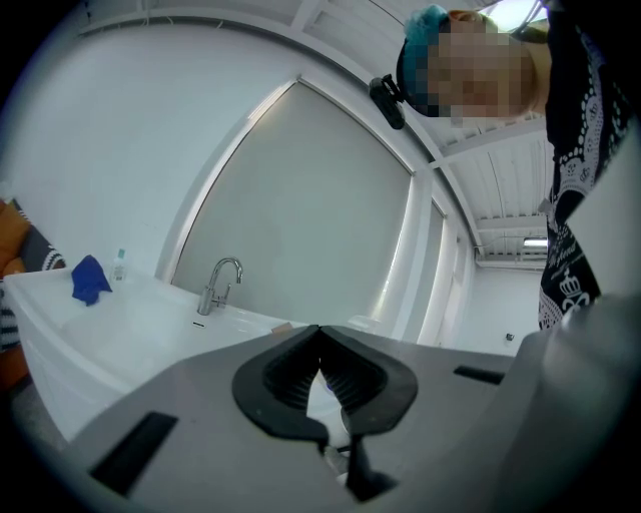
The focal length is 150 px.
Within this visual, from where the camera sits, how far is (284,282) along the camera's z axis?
2.918 feet

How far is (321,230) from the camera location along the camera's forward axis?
100.4 cm

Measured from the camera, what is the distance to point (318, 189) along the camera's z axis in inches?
39.10

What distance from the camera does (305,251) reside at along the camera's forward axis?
0.953 meters

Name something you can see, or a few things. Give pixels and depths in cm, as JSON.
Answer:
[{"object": "curved chrome tap", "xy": [205, 300], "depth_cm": 48.8}]

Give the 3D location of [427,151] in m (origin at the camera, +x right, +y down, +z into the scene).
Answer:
(1.365, -1.278, 1.434)

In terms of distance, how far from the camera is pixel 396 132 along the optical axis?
1212mm

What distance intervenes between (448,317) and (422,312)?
3.211 feet

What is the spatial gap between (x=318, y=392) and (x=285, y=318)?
598 millimetres

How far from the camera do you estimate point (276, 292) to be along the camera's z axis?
867mm

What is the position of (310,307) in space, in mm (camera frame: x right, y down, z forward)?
(-49, 361, 979)

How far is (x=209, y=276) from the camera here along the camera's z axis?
691 millimetres

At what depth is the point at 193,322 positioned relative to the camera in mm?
431

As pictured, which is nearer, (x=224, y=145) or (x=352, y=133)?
(x=224, y=145)

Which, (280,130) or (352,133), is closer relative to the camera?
(280,130)

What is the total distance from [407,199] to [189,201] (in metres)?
1.925

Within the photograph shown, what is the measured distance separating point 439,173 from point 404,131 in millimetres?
860
